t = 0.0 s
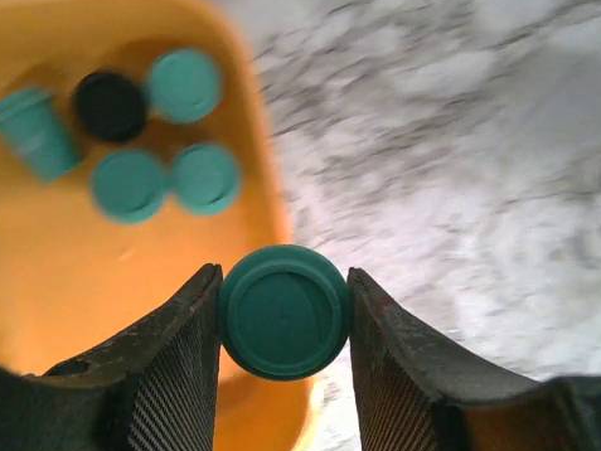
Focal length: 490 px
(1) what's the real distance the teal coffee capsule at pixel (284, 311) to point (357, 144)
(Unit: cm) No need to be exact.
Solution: around 20 cm
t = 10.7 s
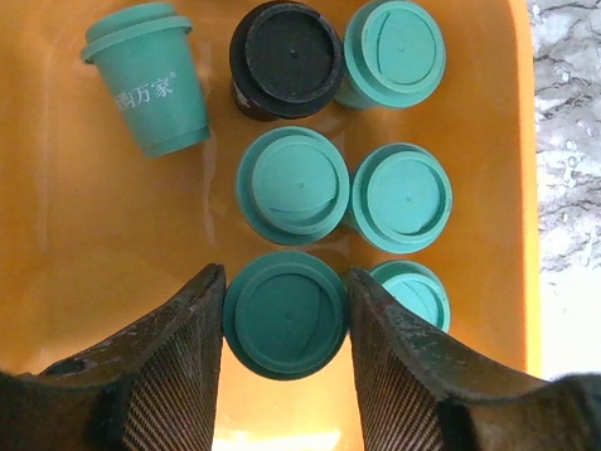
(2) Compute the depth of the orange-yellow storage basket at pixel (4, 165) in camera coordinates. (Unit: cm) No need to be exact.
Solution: around 15 cm
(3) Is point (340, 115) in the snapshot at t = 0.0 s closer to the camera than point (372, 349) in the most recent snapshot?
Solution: no
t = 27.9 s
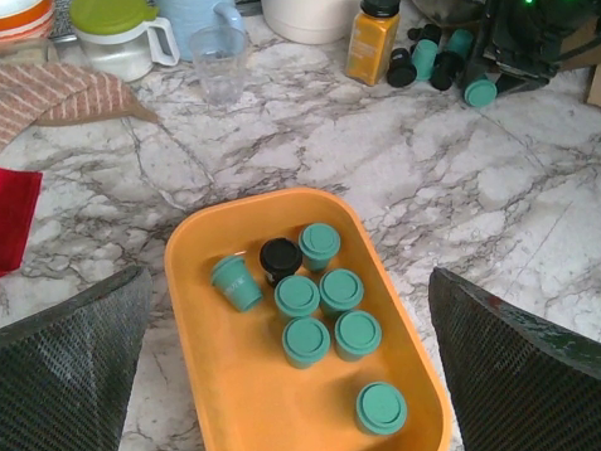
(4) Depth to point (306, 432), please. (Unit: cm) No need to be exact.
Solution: around 38 cm
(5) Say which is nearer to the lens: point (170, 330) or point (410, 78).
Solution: point (170, 330)
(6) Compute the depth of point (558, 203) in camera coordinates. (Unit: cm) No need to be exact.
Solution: around 53 cm
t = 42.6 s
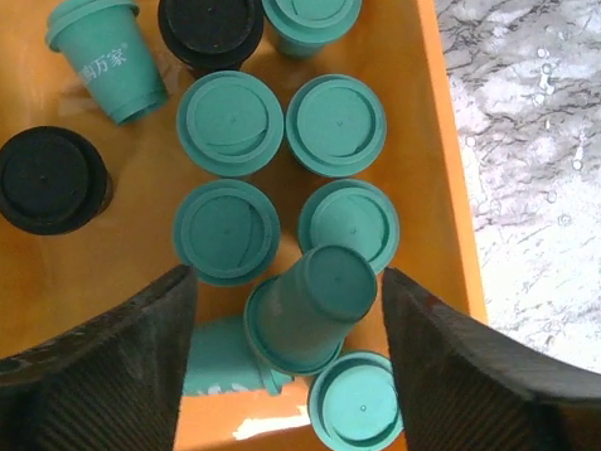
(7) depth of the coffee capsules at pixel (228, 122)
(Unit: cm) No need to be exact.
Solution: around 16 cm
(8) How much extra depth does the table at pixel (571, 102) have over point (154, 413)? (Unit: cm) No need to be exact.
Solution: around 12 cm
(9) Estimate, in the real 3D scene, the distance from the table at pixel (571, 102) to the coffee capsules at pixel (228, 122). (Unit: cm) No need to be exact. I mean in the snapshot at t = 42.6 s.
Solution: around 17 cm
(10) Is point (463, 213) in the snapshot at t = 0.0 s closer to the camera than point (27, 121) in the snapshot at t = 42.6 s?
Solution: no
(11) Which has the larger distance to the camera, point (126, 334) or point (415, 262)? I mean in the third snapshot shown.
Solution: point (415, 262)
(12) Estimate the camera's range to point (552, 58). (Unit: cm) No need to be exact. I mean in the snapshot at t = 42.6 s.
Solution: around 23 cm
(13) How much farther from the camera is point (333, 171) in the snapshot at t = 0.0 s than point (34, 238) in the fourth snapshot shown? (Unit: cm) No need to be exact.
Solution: 12 cm
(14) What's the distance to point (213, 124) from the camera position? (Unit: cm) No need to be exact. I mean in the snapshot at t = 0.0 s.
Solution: around 28 cm
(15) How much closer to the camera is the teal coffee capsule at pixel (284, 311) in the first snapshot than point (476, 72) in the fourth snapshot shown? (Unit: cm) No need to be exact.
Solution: 10 cm
